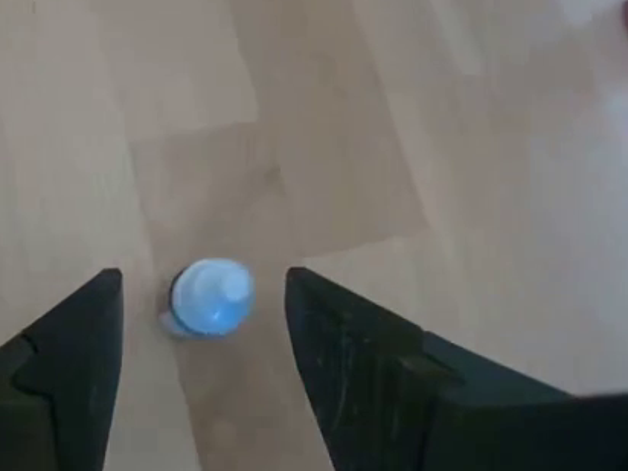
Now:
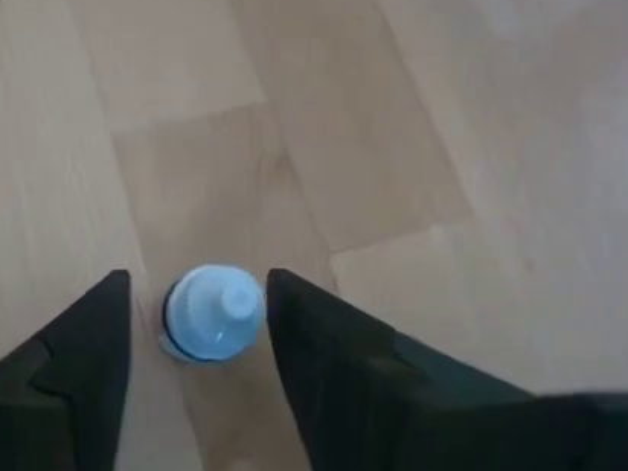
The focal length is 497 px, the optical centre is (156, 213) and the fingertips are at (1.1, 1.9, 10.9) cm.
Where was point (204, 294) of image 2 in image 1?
[206, 281]
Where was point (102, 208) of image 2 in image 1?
[118, 205]
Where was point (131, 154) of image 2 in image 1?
[144, 160]
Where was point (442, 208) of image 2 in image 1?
[403, 221]
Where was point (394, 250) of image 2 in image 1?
[361, 255]
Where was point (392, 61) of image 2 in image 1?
[370, 89]
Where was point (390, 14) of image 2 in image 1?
[371, 45]
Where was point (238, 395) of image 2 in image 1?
[229, 363]
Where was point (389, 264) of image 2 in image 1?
[357, 266]
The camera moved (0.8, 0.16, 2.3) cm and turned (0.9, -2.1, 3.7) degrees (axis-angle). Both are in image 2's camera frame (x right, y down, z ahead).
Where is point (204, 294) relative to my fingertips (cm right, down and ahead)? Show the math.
Match in image 1: (206, 281)
Lens distortion: small
Without the rotation = (206, 281) rotated by (-0.9, 2.1, -3.7) degrees = (229, 285)
Disparity in x = 229 - 204 = 25 px
Pixels from centre = 229 - 156 = 73 px
Depth = (focal length * move right - pixels from centre * move ahead) / disparity = (497 * 0.8 - 73 * 2.3) / 25 = (397.6 - 167.9) / 25 = 229.7 / 25 = 9.2 cm
Right of the camera = (x - centre x) * depth / focal length = (204 - 156) * 9.2 / 497 = 0.9 cm
Down from the camera = (y - centre y) * depth / focal length = (294 - 213) * 9.2 / 497 = 1.5 cm
Offset = (right, down, depth) - fingertips = (0.9, 1.5, 9.2) - (1.1, 1.9, 10.9) = (-0.2, -0.4, -1.7) cm
Between the fingers? yes
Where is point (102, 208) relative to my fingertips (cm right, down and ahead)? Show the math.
Match in image 1: (118, 205)
Lens distortion: small
Without the rotation = (118, 205) rotated by (-0.9, 2.1, -3.7) degrees = (136, 215)
Disparity in x = 136 - 102 = 34 px
Pixels from centre = 136 - 156 = -20 px
Depth = (focal length * move right - pixels from centre * move ahead) / disparity = (497 * 0.8 - (-20) * 2.3) / 34 = (397.6 - (-46)) / 34 = 443.6 / 34 = 13.0 cm
Right of the camera = (x - centre x) * depth / focal length = (102 - 156) * 13.0 / 497 = -1.4 cm
Down from the camera = (y - centre y) * depth / focal length = (208 - 213) * 13.0 / 497 = -0.1 cm
Offset = (right, down, depth) - fingertips = (-1.4, -0.1, 13.0) - (1.1, 1.9, 10.9) = (-2.5, -2.0, 2.1) cm
Between the fingers? no
